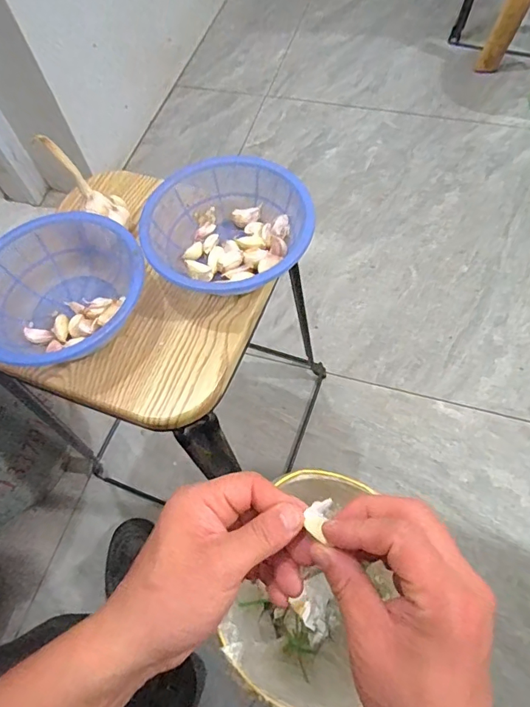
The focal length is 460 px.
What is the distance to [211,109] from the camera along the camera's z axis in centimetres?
130.5

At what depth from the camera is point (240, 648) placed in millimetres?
472

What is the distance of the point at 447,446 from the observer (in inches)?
32.13

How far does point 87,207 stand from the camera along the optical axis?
0.46 meters

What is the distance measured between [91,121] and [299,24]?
0.89 metres

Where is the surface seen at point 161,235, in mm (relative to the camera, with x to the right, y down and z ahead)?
(-103, -118, 458)

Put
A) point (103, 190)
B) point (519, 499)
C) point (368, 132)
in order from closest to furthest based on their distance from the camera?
point (103, 190) < point (519, 499) < point (368, 132)

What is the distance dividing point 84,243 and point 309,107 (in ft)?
3.42

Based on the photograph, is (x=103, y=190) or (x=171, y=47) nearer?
(x=103, y=190)

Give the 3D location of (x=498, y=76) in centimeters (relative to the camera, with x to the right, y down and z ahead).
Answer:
(66.4, -78.9, 130.9)

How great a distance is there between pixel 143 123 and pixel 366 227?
0.68m

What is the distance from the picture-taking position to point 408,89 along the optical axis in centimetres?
130.0

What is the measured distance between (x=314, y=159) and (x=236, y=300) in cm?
87.1

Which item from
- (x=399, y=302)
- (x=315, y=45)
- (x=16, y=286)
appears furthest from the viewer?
(x=315, y=45)

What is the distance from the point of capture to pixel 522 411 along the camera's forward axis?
843 mm

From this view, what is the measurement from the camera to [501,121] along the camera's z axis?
3.987ft

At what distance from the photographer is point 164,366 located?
424mm

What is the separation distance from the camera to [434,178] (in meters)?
1.12

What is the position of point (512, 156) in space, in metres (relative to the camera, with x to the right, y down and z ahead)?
(0.614, -0.487, 1.139)

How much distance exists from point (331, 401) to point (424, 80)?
3.385 feet

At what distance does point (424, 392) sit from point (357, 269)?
310 mm

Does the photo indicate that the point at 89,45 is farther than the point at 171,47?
No

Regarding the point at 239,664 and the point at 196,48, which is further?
the point at 196,48
